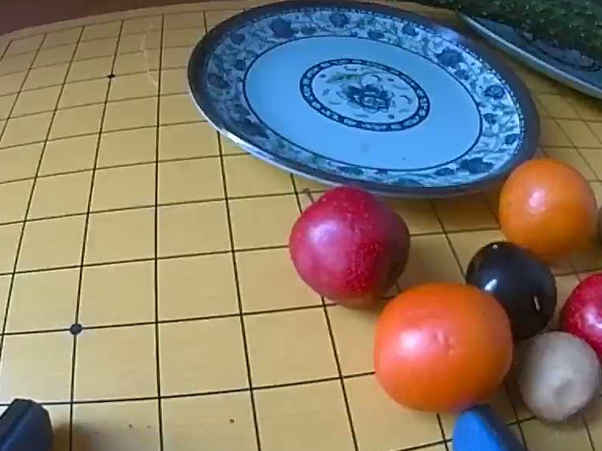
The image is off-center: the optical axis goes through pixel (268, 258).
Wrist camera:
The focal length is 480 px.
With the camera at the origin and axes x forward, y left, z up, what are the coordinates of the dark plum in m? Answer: (0.112, -0.068, -0.005)
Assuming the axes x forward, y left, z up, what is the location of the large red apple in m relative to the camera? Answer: (0.115, -0.023, 0.006)
